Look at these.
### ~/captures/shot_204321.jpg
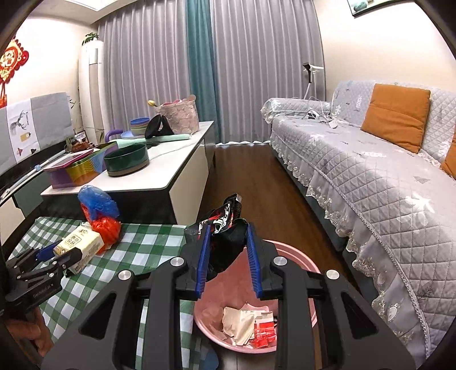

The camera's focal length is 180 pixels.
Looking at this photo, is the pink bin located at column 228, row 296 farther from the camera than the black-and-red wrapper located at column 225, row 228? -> yep
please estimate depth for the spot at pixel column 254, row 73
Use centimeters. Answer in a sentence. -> It's about 179.9 centimeters away.
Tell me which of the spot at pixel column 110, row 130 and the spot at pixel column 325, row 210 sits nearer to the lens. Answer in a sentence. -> It's the spot at pixel column 325, row 210.
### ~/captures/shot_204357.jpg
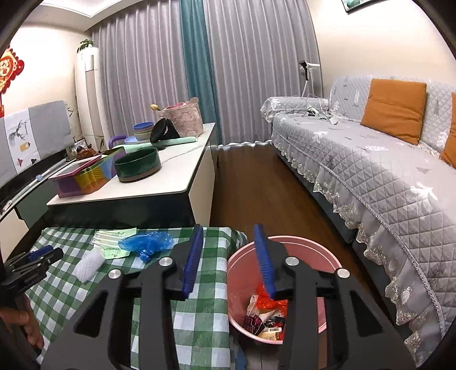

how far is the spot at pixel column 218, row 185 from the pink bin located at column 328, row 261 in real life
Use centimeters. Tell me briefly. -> About 103.5 centimeters apart.
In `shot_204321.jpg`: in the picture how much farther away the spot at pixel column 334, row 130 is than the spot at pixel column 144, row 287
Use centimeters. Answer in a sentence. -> The spot at pixel column 334, row 130 is 80.2 centimeters farther back.
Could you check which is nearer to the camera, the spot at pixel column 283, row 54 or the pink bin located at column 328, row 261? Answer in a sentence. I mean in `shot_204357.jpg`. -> It's the pink bin located at column 328, row 261.
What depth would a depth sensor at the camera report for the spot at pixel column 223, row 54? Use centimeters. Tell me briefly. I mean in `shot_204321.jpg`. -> 168.6 centimeters.
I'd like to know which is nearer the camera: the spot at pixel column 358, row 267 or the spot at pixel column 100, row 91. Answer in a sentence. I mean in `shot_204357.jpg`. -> The spot at pixel column 358, row 267 is in front.
